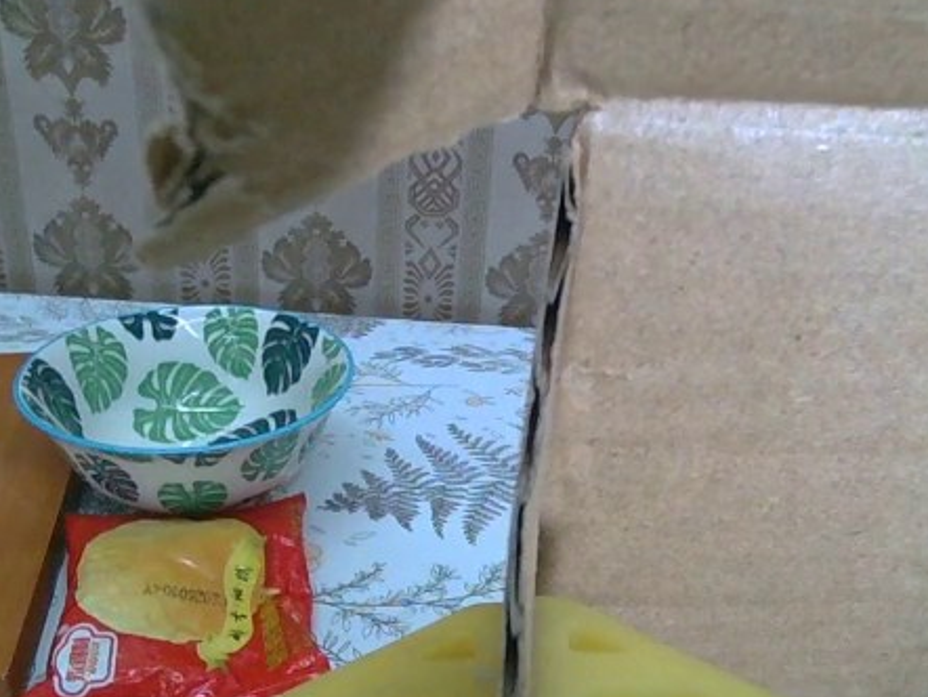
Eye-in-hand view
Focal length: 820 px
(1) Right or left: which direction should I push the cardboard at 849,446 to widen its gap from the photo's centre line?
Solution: Right.
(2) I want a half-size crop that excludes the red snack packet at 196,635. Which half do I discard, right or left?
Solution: Left.
